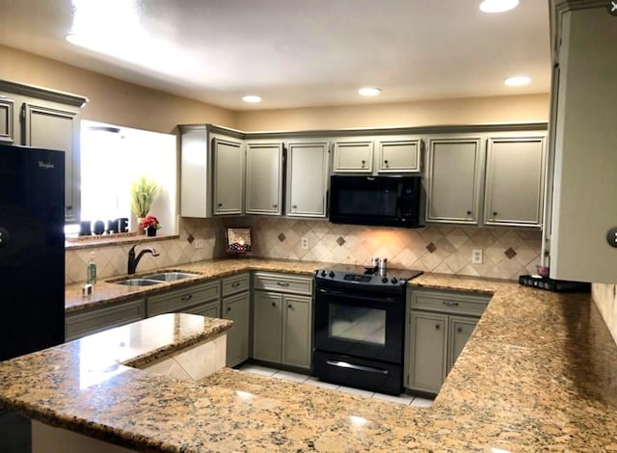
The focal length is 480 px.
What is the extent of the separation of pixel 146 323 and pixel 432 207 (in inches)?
110

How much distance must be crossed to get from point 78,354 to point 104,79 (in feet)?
9.03

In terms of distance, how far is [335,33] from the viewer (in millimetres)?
2592

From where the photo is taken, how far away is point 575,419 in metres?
1.30

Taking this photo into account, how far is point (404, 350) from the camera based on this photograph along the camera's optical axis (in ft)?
12.6

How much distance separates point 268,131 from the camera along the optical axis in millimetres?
4742

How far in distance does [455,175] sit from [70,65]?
303 centimetres

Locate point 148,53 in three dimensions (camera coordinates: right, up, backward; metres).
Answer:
(-1.02, 1.11, -3.06)

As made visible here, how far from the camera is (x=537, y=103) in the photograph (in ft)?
13.0

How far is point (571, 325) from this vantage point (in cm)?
247

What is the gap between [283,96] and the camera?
432 centimetres

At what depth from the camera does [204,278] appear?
384 centimetres

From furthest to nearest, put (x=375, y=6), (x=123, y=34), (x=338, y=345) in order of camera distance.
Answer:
(x=338, y=345), (x=123, y=34), (x=375, y=6)

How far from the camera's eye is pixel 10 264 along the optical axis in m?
2.25

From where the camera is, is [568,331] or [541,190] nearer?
[568,331]

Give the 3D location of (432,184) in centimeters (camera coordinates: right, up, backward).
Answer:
(104, 35, -402)

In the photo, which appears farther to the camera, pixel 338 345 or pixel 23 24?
pixel 338 345

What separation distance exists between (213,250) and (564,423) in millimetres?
4012

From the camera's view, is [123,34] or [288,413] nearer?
[288,413]

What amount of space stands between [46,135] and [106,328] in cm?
123

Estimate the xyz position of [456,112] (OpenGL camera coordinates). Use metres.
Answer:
(1.30, 1.01, -4.22)

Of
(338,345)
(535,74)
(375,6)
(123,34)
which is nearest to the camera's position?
(375,6)

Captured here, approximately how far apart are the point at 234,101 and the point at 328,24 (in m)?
2.30
